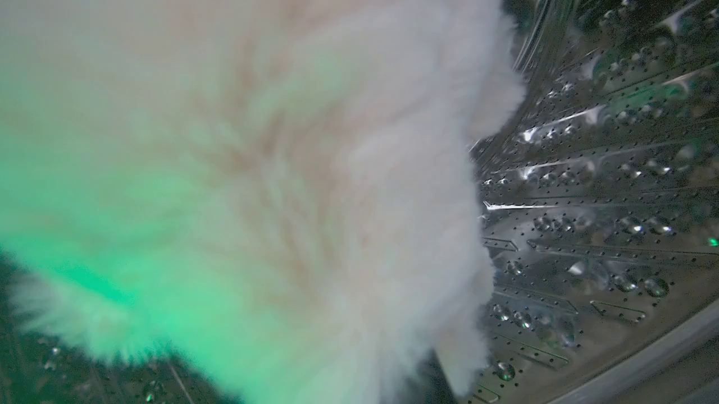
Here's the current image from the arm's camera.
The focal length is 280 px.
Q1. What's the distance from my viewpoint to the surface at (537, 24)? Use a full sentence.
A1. The depth of the surface at (537, 24) is 29.5 centimetres.

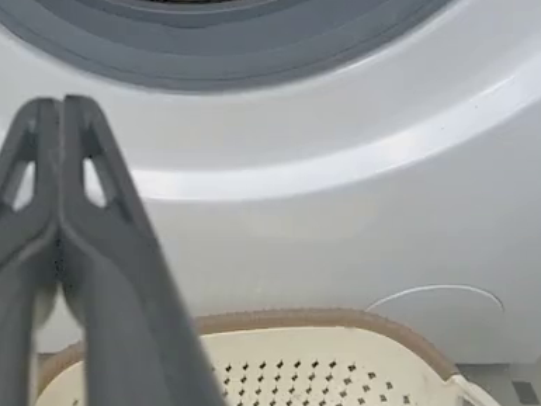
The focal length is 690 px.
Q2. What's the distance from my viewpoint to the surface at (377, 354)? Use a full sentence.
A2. The depth of the surface at (377, 354) is 54.6 centimetres.

